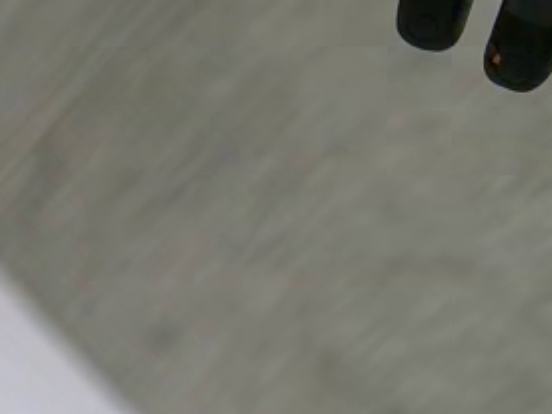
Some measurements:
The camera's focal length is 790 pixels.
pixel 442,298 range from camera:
25.3 inches
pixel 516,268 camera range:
24.9 inches
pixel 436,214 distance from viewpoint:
25.3 inches
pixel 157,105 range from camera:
26.6 inches
